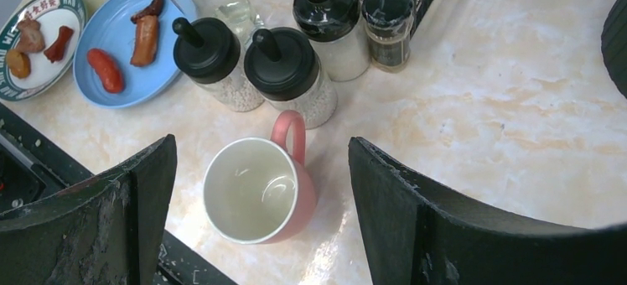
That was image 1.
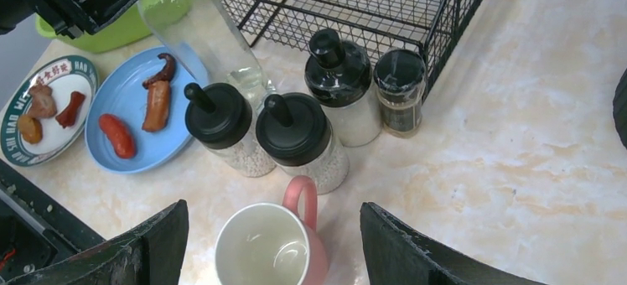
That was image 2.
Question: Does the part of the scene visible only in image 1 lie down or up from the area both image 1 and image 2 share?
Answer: down

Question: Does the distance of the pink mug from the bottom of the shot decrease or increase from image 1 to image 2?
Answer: decrease

